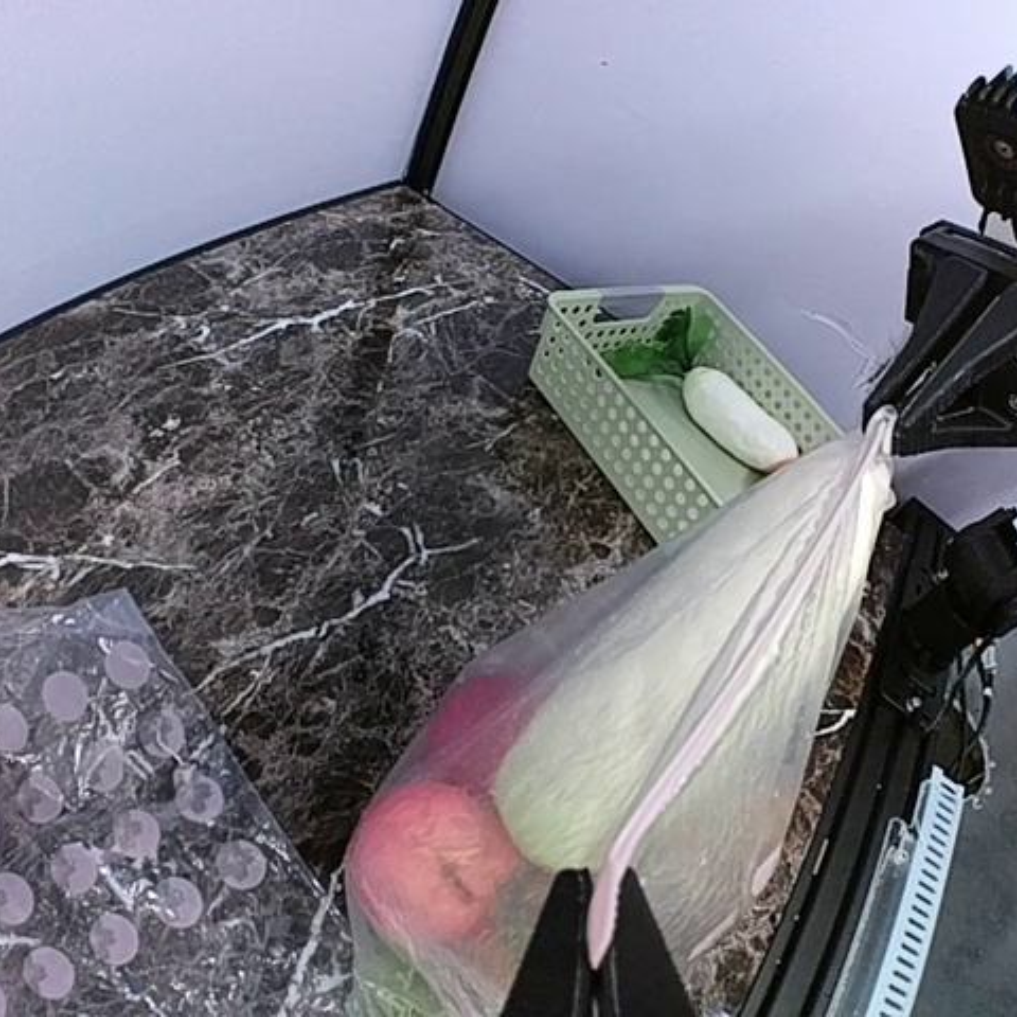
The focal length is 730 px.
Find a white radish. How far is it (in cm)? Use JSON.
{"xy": [717, 403], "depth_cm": 65.7}
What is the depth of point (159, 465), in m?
0.439
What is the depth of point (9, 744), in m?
0.279
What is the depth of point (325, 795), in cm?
35.4
